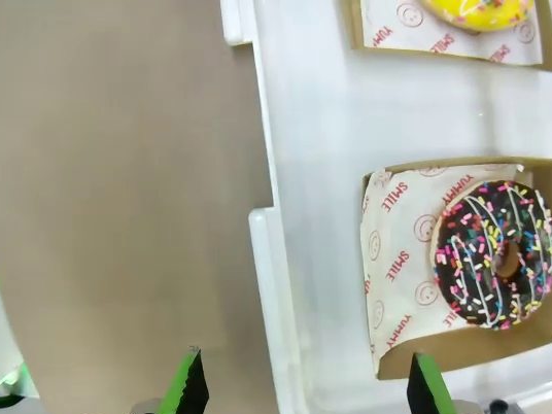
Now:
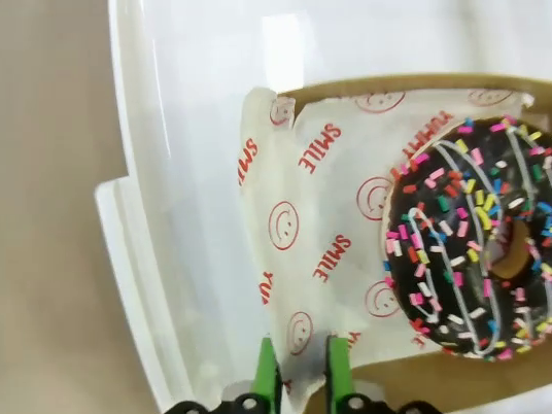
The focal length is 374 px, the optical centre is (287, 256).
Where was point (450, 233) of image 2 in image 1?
[474, 250]
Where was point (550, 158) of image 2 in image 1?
[531, 205]
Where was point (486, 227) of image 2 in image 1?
[494, 246]
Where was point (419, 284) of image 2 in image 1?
[456, 280]
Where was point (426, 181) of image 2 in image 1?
[461, 221]
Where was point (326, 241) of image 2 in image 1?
[395, 255]
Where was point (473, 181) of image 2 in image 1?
[487, 221]
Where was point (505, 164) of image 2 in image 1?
[505, 210]
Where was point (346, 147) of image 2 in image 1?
[410, 196]
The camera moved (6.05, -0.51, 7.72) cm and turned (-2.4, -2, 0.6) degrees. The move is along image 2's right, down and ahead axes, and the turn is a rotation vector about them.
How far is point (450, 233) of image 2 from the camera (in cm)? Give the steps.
Same point in image 1: (474, 250)
Lens distortion: too large to triangulate
Depth ≈ 11.4 cm
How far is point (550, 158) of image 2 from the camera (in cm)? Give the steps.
Same point in image 1: (531, 205)
Lens distortion: too large to triangulate
Depth ≈ 10.5 cm
